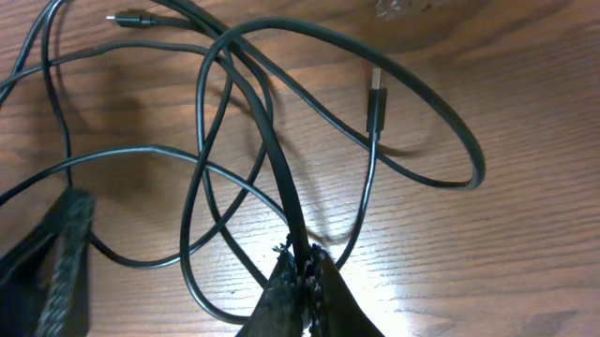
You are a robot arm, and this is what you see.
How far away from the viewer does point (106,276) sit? It's 10.0 in away.
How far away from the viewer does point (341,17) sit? It's 8.1 in away.
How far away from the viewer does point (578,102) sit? It's 7.5 in away.
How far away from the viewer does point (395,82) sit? It's 8.1 in away.
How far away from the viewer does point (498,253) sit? It's 8.2 in away.
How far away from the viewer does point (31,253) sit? It's 6.7 in away.
